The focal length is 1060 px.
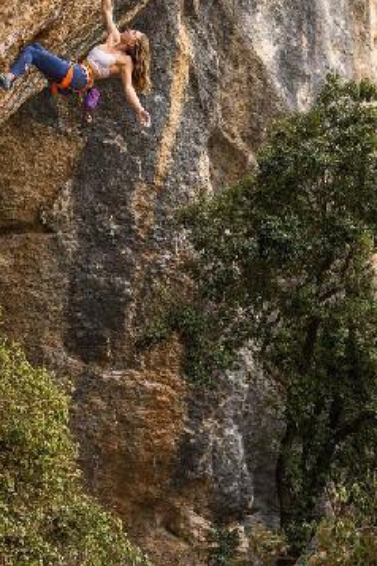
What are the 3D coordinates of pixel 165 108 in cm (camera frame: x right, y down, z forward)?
(-37, -277, 1688)

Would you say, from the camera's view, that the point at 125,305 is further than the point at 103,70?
Yes

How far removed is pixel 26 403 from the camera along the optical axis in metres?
11.9

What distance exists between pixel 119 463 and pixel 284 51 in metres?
7.95

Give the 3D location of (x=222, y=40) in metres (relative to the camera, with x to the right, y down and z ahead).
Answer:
(0.58, -4.12, 18.07)

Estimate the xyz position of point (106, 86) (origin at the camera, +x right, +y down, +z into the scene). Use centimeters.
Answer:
(-128, -307, 1657)

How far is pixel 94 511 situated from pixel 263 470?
19.1 feet

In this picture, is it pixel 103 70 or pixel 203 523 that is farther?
pixel 203 523

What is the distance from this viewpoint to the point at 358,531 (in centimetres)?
1303

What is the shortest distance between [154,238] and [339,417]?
3.97 meters

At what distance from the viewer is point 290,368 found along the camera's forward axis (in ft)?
49.9

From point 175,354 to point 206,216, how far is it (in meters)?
2.30

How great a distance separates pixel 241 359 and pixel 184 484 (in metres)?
2.18

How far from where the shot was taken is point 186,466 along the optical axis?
16778 mm

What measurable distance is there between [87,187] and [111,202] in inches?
17.4

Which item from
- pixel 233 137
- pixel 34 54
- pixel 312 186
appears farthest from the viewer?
pixel 233 137

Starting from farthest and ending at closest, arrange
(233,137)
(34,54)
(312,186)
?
(233,137), (312,186), (34,54)

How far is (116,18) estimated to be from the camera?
14977mm

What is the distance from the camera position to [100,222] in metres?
16.6

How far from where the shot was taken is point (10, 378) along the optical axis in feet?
39.8

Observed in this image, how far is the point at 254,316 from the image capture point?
1534 centimetres

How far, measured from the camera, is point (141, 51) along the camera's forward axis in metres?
11.8

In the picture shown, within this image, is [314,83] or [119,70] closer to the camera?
[119,70]
